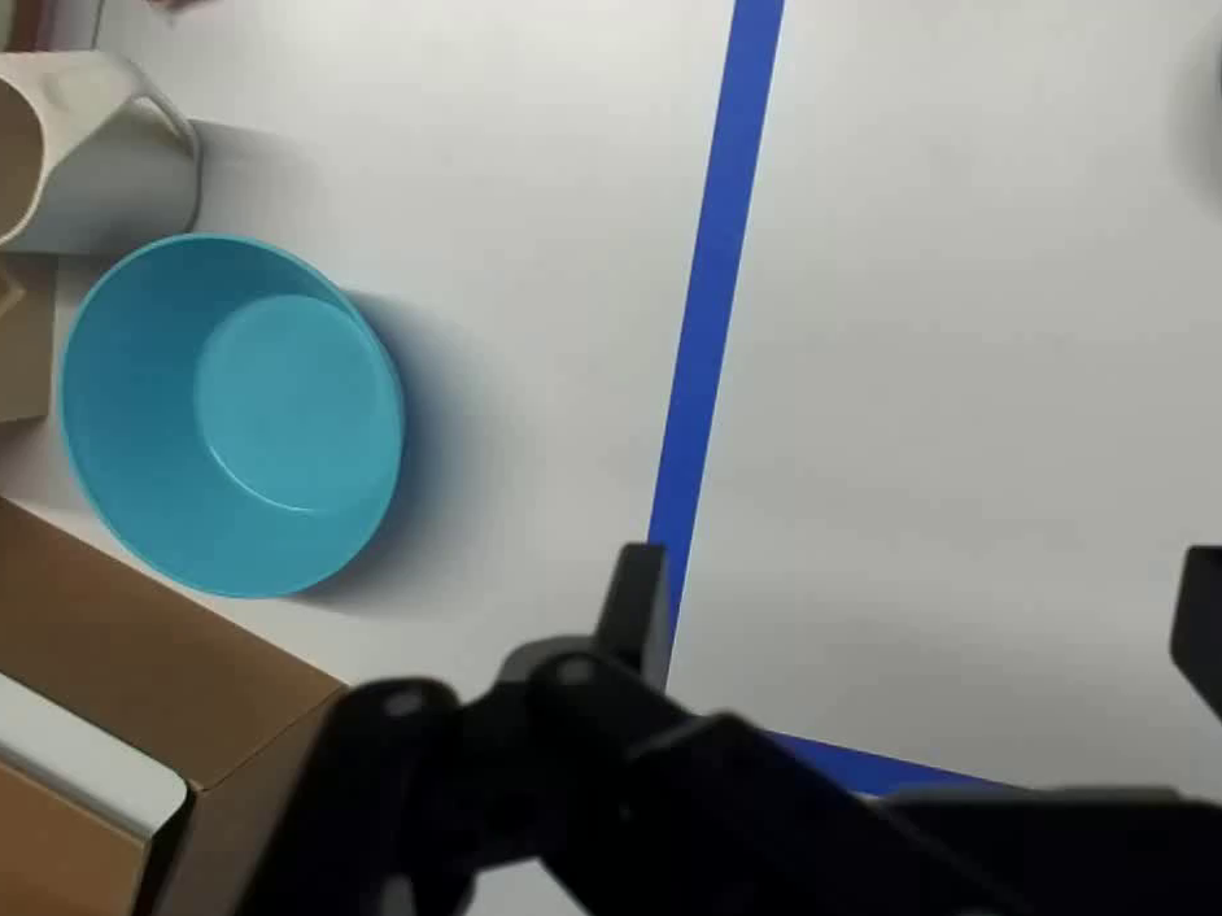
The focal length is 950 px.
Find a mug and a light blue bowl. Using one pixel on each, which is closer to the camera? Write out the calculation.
Mug: at (49, 166), depth ≈ 40.1 cm
Light blue bowl: at (228, 380), depth ≈ 50.6 cm
Comparison: 40.1 < 50.6
Answer: mug
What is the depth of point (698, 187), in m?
0.466
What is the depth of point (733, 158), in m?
0.462
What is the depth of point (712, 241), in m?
0.470
